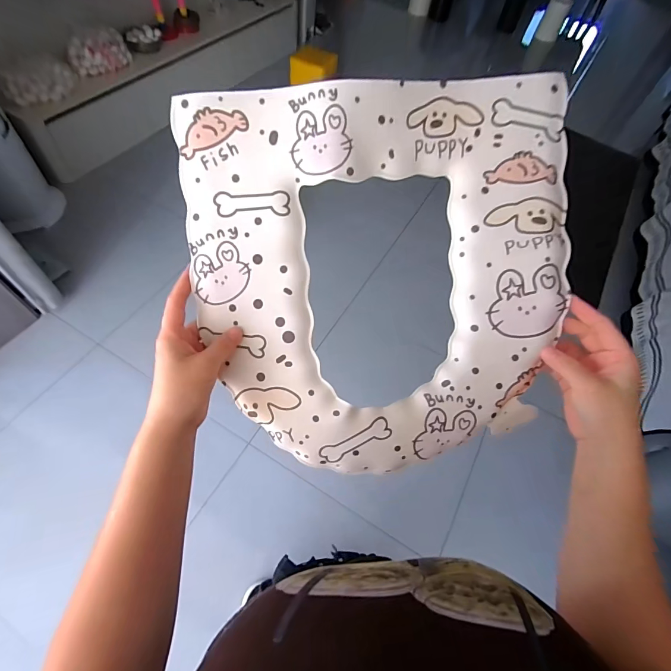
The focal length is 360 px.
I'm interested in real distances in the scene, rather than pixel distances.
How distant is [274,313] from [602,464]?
34.4 centimetres

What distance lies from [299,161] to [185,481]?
1.062ft

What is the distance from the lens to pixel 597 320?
366mm

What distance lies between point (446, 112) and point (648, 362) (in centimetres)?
159.2

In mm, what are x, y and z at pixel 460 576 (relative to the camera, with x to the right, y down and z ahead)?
(83, 160, 241)

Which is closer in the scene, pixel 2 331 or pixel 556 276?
pixel 556 276

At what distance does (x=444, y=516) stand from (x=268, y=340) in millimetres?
1311

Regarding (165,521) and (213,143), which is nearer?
(165,521)

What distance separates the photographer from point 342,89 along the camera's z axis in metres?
0.33

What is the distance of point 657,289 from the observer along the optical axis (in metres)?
1.71

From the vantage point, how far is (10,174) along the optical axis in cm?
160.5

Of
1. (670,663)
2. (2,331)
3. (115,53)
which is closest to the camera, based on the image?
(670,663)

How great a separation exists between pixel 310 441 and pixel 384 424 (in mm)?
84

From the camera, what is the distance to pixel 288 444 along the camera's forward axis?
0.41m

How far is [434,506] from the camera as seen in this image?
140.6 cm

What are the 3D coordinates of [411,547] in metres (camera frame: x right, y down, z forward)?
(0.296, 0.828, 1.414)

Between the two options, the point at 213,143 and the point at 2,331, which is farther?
the point at 2,331

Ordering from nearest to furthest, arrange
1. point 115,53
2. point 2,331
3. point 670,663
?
point 670,663
point 2,331
point 115,53

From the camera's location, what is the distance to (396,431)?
0.41 m

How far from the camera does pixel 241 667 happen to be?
0.19 m

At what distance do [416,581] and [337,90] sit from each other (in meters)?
0.40

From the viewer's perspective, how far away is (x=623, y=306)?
6.129ft

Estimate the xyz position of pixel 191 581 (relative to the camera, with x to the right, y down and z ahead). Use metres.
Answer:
(-0.518, 0.886, 1.297)
